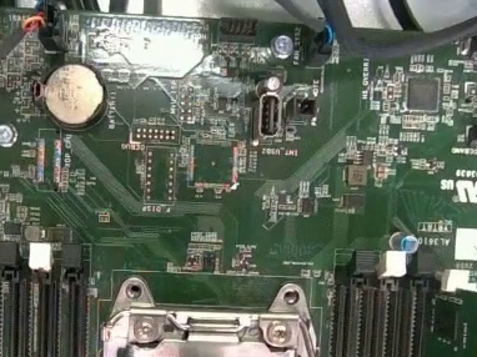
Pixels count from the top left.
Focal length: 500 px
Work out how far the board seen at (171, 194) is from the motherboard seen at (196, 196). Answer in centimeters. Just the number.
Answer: 0.9
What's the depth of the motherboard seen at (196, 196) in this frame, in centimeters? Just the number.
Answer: 17.7
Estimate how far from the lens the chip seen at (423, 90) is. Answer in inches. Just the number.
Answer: 7.0
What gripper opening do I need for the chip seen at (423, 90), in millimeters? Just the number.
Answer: 12
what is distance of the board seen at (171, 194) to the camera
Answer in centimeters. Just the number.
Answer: 17.6
